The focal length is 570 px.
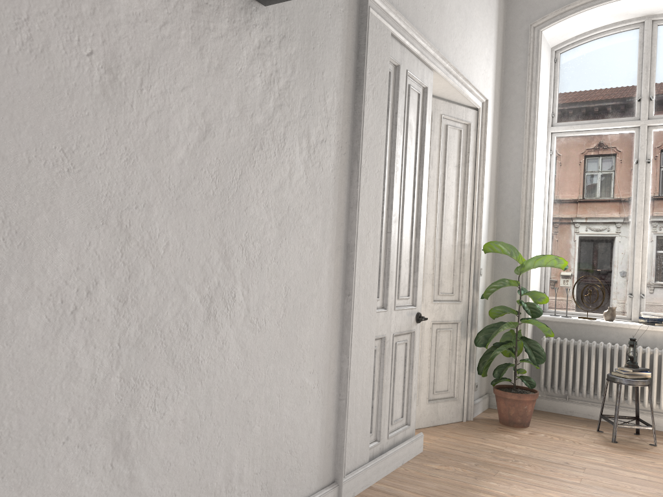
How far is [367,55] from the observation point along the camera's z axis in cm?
330

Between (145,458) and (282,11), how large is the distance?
1972mm

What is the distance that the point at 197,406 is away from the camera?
2244 millimetres

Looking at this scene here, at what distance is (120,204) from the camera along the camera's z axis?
1.90 m

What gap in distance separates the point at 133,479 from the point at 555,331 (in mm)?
4714

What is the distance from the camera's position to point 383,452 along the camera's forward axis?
3764mm

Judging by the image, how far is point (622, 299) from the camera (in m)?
5.62

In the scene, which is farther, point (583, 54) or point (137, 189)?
point (583, 54)

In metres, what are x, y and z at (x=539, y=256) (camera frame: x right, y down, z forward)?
(1.83, 0.03, 5.06)

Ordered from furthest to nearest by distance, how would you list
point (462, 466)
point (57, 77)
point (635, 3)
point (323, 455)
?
point (635, 3)
point (462, 466)
point (323, 455)
point (57, 77)

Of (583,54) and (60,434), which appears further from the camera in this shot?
(583,54)

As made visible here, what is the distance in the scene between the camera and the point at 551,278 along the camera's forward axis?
5.96 m

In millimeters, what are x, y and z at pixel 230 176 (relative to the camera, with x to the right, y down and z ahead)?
(-416, -317, 2359)

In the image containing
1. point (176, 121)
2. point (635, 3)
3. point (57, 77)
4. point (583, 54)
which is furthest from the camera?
point (583, 54)

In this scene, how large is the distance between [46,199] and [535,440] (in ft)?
13.9

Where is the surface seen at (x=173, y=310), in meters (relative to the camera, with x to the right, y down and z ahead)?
(-0.58, 0.21, 2.12)

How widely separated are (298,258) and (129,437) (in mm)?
1162

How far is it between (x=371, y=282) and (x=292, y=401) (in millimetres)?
975

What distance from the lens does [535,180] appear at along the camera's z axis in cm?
562

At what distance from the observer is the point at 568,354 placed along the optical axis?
5.63 m

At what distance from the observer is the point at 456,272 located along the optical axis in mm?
5082

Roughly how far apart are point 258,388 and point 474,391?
3.15m

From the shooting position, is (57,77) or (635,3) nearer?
(57,77)
